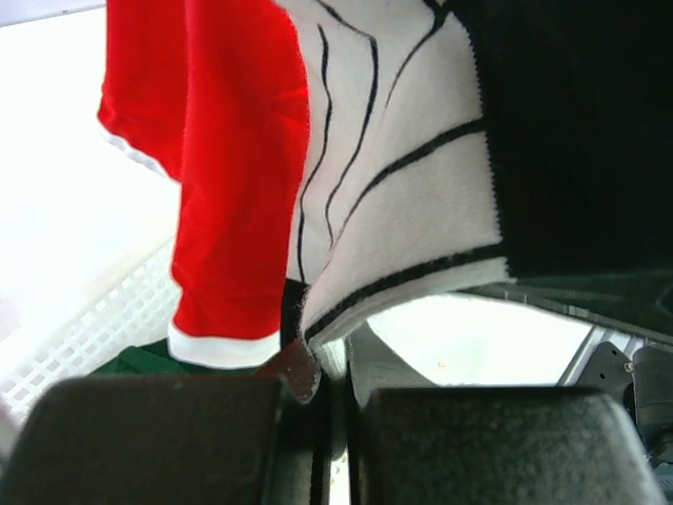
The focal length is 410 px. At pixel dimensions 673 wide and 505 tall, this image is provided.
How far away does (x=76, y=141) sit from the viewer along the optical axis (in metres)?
0.42

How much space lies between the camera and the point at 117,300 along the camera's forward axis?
27.6cm

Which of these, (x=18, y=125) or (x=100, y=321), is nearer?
(x=100, y=321)

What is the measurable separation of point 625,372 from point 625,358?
0.81 inches

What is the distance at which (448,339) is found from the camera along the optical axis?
40.0 centimetres

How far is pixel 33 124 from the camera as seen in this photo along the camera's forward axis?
1.366 ft

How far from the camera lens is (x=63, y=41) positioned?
18.91 inches

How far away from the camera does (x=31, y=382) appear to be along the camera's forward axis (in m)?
0.24

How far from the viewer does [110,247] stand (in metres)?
0.38

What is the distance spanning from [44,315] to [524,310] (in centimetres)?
45.2

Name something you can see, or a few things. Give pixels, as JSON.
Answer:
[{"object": "red sock", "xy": [226, 167]}]

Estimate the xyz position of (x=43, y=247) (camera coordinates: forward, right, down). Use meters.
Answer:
(0.361, -0.264, -0.006)

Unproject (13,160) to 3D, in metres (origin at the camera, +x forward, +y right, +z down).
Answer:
(0.391, -0.316, -0.090)

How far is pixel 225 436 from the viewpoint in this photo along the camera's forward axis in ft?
0.11

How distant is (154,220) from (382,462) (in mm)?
414

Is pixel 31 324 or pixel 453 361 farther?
pixel 453 361

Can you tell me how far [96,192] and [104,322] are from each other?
0.599 feet

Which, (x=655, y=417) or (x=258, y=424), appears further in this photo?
(x=655, y=417)
